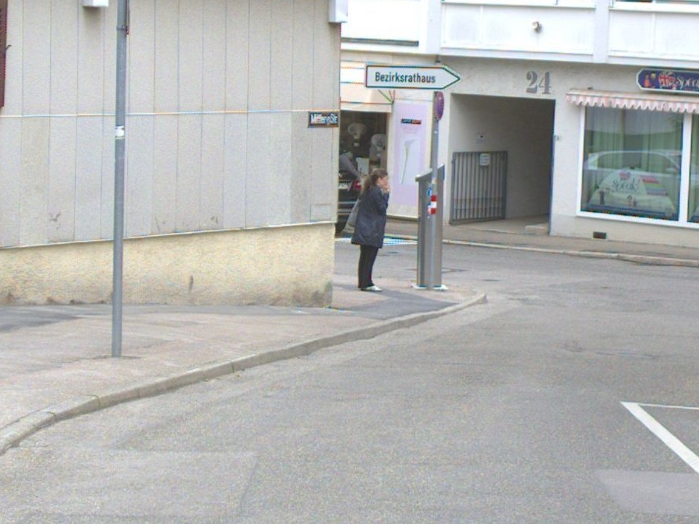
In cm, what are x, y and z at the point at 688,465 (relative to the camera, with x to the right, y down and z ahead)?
(202, 120, 1600)

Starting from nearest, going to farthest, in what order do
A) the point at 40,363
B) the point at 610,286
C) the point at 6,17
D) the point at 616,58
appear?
the point at 40,363 < the point at 6,17 < the point at 610,286 < the point at 616,58

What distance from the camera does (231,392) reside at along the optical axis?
2005 centimetres

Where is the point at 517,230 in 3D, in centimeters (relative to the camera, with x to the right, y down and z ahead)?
(329, -62, 5242)

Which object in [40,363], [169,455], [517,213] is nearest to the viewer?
[169,455]

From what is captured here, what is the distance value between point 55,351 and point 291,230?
26.4ft

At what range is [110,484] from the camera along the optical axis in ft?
46.2

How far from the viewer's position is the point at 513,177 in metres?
54.0

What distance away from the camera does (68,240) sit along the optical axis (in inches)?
1029

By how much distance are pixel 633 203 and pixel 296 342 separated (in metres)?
26.8

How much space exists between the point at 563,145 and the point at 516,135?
176 cm

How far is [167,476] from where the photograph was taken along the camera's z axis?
14.5 metres

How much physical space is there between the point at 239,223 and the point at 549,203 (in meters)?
27.1

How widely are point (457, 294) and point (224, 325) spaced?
1127 cm

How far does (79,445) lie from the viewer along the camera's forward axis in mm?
15831

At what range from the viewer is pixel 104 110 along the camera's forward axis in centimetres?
2642

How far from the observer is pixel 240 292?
94.1ft

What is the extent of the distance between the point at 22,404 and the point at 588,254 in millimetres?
32133

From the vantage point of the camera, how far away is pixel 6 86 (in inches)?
989

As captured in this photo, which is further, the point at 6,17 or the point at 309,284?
the point at 309,284

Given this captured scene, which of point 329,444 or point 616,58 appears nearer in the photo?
point 329,444

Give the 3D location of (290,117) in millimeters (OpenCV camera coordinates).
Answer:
(-644, -1572, 29199)
